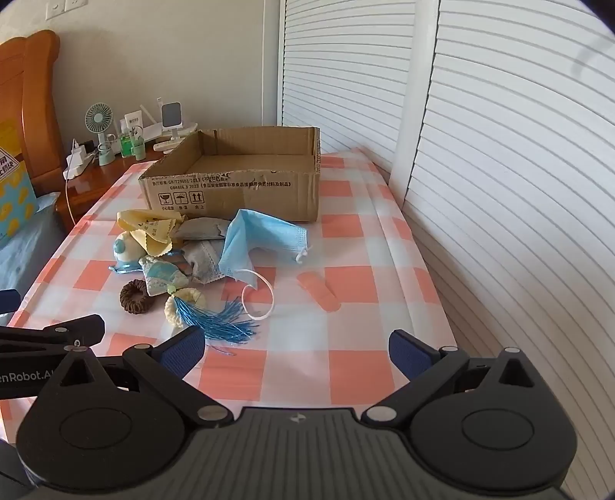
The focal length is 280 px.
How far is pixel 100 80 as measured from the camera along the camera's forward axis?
70.0cm

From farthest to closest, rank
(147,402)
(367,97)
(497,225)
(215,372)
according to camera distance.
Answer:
(367,97), (497,225), (215,372), (147,402)

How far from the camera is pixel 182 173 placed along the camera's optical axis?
48.5 cm

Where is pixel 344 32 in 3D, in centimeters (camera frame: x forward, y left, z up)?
(53.1, -11.6, 57.2)

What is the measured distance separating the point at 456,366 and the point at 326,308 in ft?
0.721

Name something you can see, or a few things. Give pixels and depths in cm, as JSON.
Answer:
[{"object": "adhesive plaster", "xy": [319, 290], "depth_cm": 30.9}]

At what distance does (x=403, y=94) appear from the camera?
45.6cm

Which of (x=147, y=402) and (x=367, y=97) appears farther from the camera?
(x=367, y=97)

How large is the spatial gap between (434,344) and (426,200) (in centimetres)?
28.2

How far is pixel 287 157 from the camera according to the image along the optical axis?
55.5cm

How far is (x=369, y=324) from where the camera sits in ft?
0.903

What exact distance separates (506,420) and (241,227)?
11.64 inches

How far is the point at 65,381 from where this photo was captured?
55 mm

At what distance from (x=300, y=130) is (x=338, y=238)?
28.7 cm

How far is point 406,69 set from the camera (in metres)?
0.420

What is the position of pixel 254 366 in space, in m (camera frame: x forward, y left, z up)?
(0.240, 0.038, -0.090)

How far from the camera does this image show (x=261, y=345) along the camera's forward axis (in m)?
0.259

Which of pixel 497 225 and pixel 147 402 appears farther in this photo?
pixel 497 225
